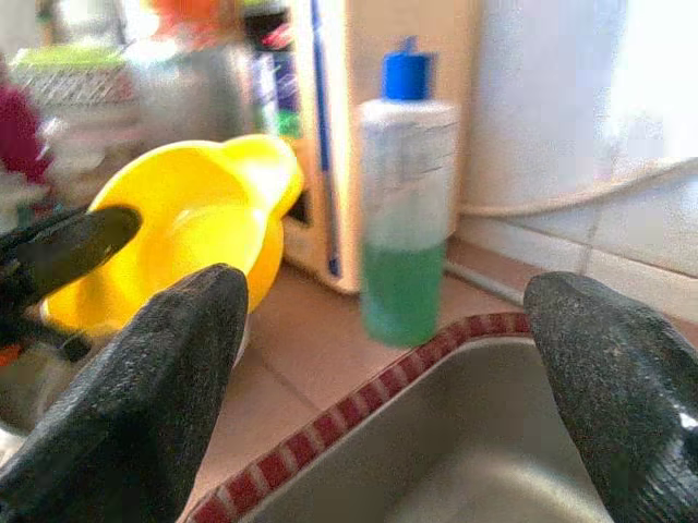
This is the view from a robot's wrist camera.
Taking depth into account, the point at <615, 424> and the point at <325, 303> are 0.32 m apart.
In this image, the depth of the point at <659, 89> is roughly 0.31 m.
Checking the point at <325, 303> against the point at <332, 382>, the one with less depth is the point at <332, 382>.
